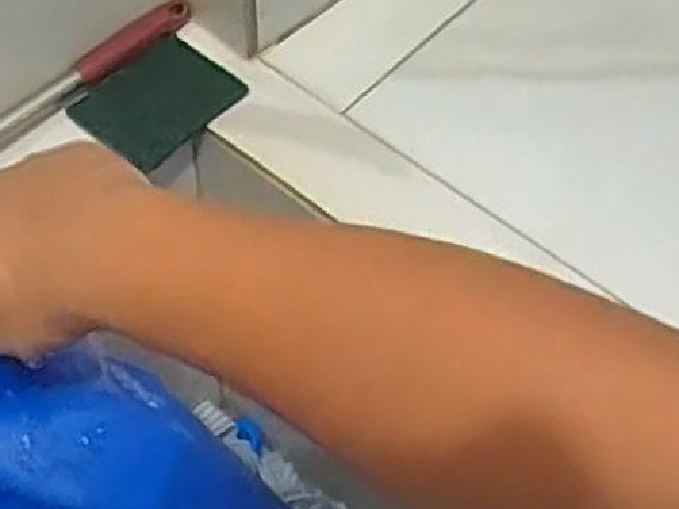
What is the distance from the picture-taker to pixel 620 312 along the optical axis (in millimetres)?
294

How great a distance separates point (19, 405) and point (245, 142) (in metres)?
0.280

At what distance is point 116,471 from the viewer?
0.437 metres

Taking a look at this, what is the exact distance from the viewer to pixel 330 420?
30.2cm

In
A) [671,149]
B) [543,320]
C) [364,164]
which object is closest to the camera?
[543,320]

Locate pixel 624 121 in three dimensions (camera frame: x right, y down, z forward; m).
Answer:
(0.235, -0.110, 0.790)

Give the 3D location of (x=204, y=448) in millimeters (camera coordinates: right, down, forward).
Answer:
(-70, 101, 488)

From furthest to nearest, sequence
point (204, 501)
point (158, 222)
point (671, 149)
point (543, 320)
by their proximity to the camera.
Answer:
point (671, 149) > point (204, 501) > point (158, 222) > point (543, 320)

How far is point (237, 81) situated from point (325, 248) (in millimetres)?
387

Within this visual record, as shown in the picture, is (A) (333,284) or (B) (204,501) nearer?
(A) (333,284)

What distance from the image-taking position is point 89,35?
65.7cm

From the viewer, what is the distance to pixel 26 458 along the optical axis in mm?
420

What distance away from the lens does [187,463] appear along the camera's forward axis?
0.468m

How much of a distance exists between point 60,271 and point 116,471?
13.4cm

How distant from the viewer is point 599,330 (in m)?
0.283

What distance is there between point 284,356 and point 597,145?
1.816 ft

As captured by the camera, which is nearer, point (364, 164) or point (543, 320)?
point (543, 320)

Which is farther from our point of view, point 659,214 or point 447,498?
point 659,214

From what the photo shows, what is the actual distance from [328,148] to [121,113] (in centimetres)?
14.6

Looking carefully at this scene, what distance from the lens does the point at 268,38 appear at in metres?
0.685

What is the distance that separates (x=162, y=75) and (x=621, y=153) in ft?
1.252

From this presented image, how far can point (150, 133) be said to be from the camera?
0.645 m

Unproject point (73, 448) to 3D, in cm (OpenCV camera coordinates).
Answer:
(-12.2, 8.9, 42.9)
